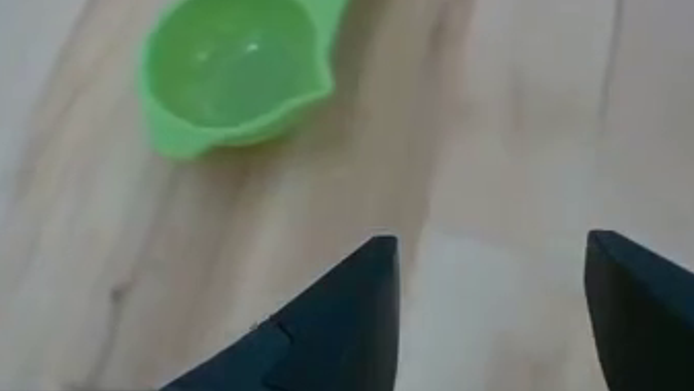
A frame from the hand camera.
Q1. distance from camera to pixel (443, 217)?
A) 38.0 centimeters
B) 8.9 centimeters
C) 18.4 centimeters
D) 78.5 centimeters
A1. C) 18.4 centimeters

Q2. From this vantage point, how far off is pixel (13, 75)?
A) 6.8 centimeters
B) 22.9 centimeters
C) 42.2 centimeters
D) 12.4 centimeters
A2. B) 22.9 centimeters

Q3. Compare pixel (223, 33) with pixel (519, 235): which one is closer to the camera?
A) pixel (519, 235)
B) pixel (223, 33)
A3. A) pixel (519, 235)

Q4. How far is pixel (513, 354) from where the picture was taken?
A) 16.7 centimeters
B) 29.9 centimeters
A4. A) 16.7 centimeters

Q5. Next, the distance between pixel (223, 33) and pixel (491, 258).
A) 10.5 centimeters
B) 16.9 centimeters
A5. A) 10.5 centimeters

